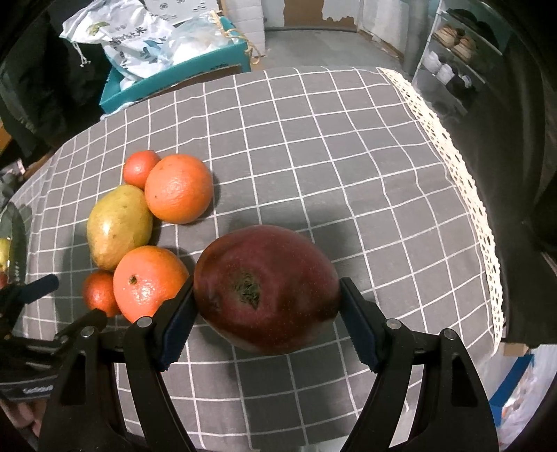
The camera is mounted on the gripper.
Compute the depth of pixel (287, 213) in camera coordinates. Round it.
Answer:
19 cm
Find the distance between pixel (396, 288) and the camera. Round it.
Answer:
15 cm
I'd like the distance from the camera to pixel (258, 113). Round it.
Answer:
22 cm
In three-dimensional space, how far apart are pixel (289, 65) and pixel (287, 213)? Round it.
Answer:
102 cm
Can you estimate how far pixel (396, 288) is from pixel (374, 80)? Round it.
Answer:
25 cm
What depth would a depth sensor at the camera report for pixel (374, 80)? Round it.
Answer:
21 cm
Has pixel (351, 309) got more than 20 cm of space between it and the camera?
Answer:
no
